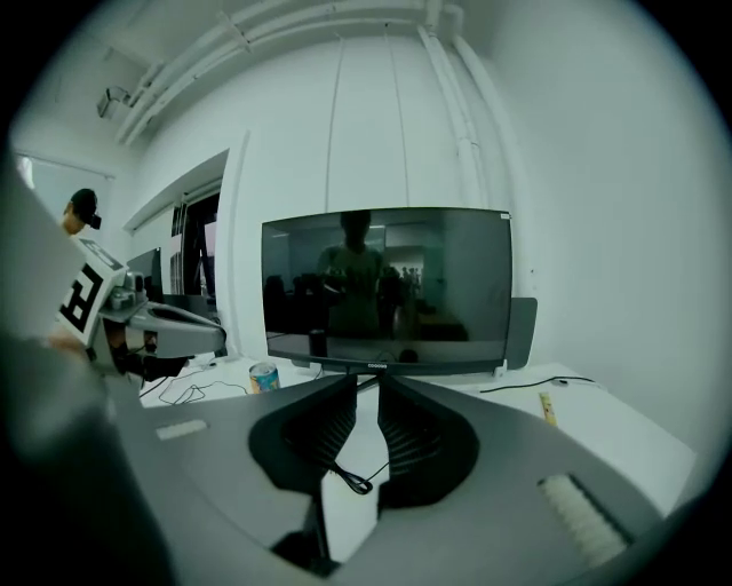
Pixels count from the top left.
Of the spot at pixel (419, 340) and the spot at pixel (271, 380), which has the smaller depth?
Answer: the spot at pixel (271, 380)
Not the pixel distance, the real one: how far is the spot at pixel (307, 339) from the spot at pixel (271, 380)?
Answer: ~14 cm
Find the depth of the spot at pixel (455, 240).
Answer: ~33 cm
Which lies at a shorter distance from the camera: the spot at pixel (495, 291) or the spot at pixel (307, 339)?
Answer: the spot at pixel (495, 291)
Of the spot at pixel (312, 347) and the spot at pixel (429, 226), which has the smaller depth?
Answer: the spot at pixel (429, 226)
Compute the norm of the vector from the spot at pixel (312, 347) to the spot at pixel (429, 226).
Answer: ~39 cm
